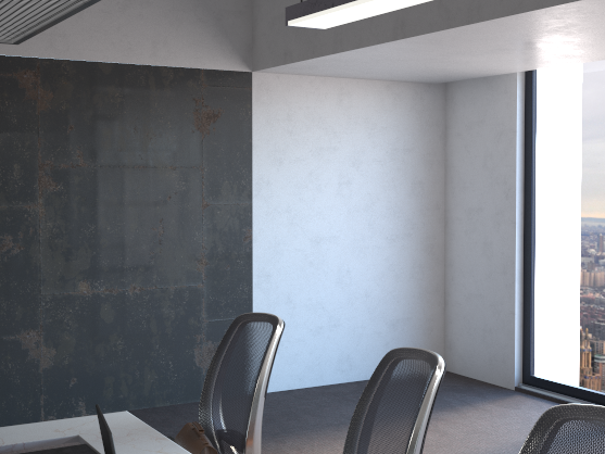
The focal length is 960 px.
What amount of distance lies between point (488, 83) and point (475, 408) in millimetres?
2684

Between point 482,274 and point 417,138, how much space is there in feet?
4.30

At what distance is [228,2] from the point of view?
745 cm

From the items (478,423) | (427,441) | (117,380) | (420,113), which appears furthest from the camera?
(420,113)

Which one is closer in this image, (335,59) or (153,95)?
(335,59)

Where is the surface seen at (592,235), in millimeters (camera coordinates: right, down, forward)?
(2150, 61, 6997)

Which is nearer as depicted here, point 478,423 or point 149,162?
point 478,423

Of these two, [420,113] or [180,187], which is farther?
[420,113]

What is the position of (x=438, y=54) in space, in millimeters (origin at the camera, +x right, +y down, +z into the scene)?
(908, -1153, 6380)

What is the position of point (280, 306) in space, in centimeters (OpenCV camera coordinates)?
(-17, 64, 778)

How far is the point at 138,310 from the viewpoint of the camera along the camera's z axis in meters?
7.24

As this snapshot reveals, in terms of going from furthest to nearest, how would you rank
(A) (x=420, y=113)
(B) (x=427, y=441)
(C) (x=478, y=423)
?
(A) (x=420, y=113) > (C) (x=478, y=423) > (B) (x=427, y=441)

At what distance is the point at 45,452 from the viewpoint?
349 centimetres

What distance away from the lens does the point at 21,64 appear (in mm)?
6779

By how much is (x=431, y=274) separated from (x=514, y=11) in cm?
397

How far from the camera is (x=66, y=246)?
698 cm

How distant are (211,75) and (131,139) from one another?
0.80 m

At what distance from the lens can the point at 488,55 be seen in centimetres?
640

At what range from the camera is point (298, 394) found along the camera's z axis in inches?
302

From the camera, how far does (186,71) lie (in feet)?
24.0

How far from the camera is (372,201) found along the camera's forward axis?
320 inches

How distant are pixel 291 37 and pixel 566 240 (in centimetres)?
258

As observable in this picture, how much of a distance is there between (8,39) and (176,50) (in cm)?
305
